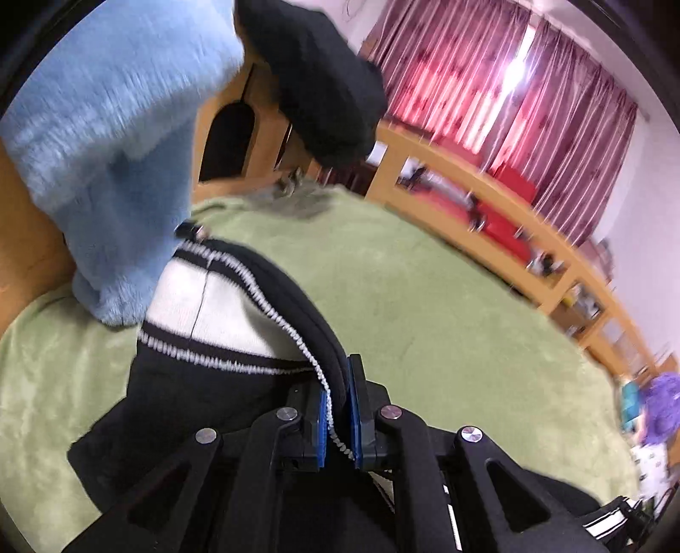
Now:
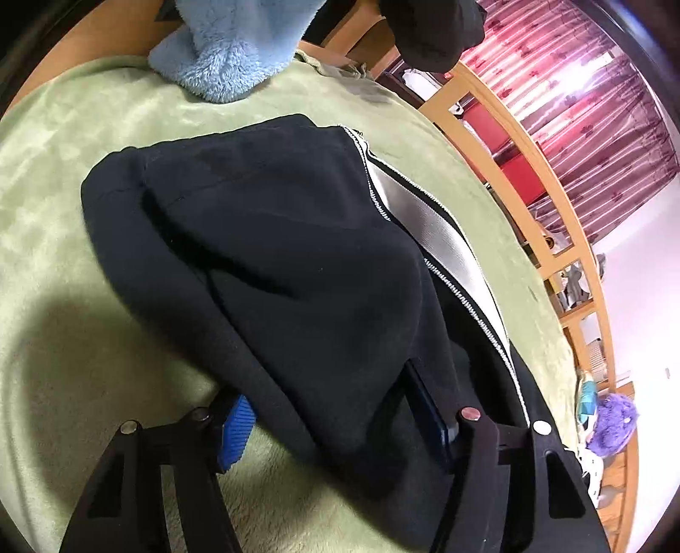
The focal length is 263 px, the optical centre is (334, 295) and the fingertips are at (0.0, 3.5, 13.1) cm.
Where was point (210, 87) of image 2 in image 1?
[123, 321]
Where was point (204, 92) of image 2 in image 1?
[121, 324]
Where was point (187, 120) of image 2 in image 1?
[114, 364]
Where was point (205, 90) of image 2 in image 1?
[121, 323]
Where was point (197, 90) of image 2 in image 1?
[115, 325]
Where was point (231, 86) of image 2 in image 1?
[138, 312]
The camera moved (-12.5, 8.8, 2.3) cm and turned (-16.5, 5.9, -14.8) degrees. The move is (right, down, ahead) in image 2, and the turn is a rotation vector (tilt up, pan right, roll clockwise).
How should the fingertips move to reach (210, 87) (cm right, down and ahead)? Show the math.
In image 1: (123, 321)
Lens distortion: too large to triangulate
Depth: about 15.8 cm
Right of the camera: about -11.0 cm
Down from the camera: about -18.5 cm
From the fingertips = (right, down, depth) - fingertips = (-11.0, -18.5, 15.8) - (0.0, 3.5, 13.1) = (-11.0, -22.0, 2.7) cm
Would closing now pinch that exact spot? no
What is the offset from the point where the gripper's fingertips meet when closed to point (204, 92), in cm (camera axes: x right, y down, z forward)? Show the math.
In image 1: (121, 324)
Lens distortion: too large to triangulate
Depth: about 15.4 cm
Right of the camera: about -11.2 cm
Down from the camera: about -17.6 cm
From the fingertips = (right, down, depth) - fingertips = (-11.2, -17.6, 15.4) - (0.0, 3.5, 13.1) = (-11.2, -21.1, 2.3) cm
Would closing now pinch that exact spot? no
